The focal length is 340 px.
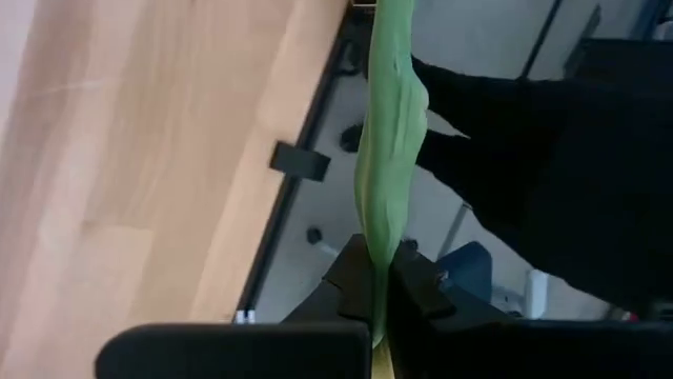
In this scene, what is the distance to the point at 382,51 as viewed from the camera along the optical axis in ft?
0.263

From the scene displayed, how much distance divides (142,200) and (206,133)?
0.225 feet

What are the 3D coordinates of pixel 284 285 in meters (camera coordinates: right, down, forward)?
(-0.057, 0.097, 0.354)

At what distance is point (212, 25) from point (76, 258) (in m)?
0.191

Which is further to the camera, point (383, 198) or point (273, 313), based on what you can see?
point (273, 313)

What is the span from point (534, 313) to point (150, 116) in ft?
4.555

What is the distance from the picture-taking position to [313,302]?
0.063 meters

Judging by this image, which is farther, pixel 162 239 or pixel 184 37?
pixel 162 239

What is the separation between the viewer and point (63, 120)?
21.0cm

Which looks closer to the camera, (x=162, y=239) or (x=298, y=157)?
(x=162, y=239)

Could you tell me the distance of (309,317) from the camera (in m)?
0.057

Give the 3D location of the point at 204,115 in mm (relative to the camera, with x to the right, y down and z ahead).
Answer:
(-102, -58, 256)

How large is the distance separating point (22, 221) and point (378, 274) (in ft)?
0.818

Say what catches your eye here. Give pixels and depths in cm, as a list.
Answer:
- green leaf [381, 226]: 8.7 cm

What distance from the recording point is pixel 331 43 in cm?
29.5

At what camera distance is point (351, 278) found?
7.3cm

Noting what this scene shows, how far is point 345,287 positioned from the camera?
6.9 cm

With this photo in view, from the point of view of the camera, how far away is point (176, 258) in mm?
280
